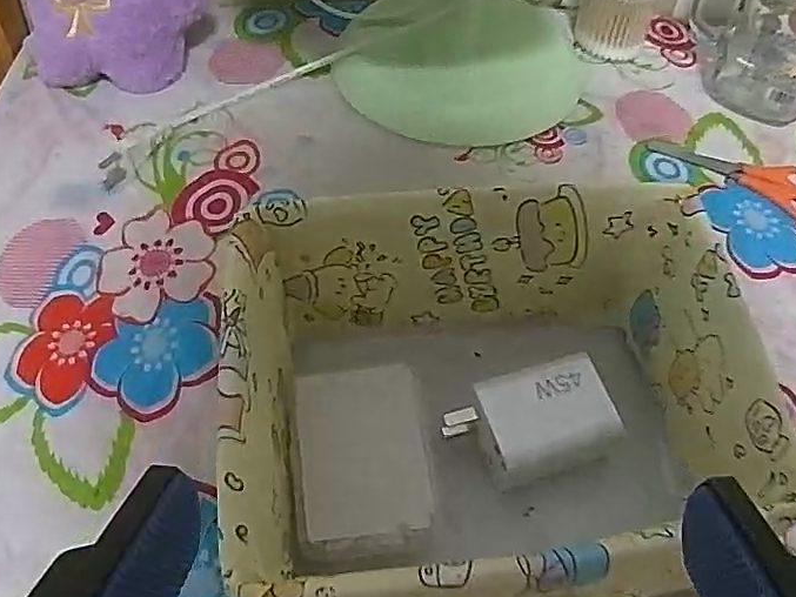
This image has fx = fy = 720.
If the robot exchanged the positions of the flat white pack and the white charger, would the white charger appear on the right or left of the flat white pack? left
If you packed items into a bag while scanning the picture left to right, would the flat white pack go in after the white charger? no
